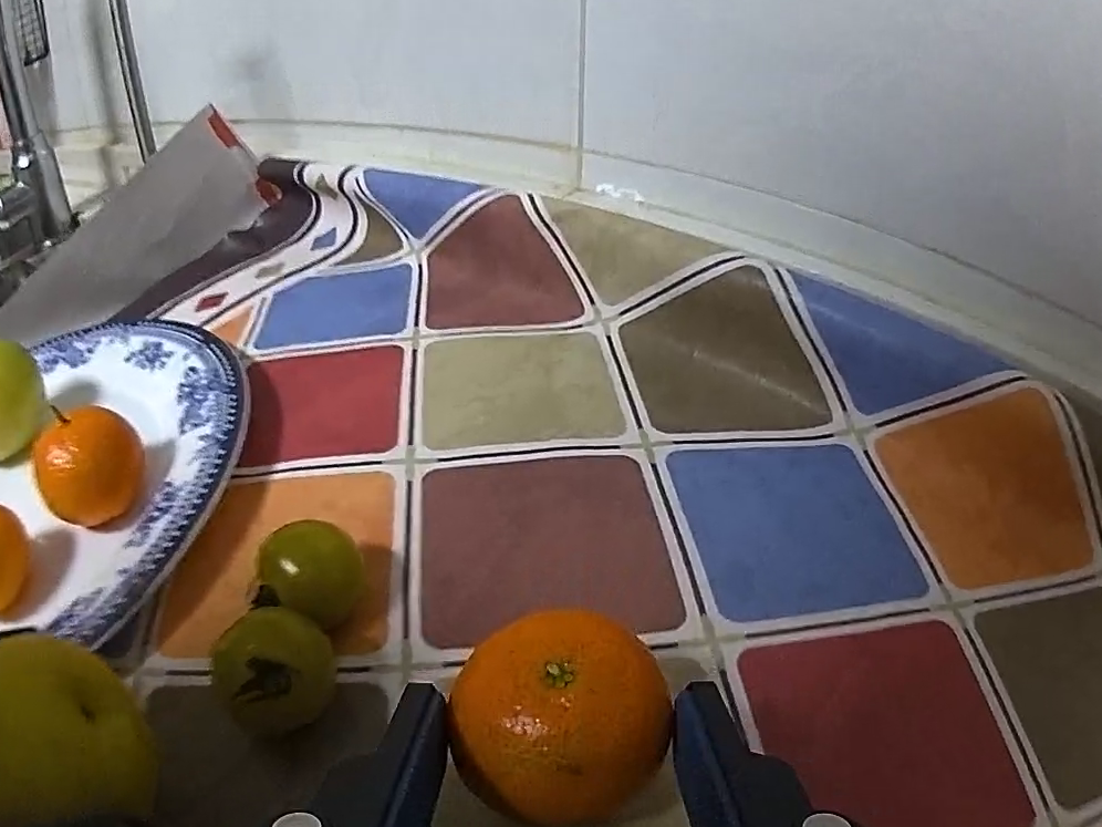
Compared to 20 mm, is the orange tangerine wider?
yes
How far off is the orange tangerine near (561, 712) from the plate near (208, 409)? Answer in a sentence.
That's roughly 182 mm.
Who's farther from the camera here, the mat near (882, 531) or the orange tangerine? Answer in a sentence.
The mat is the farther one.
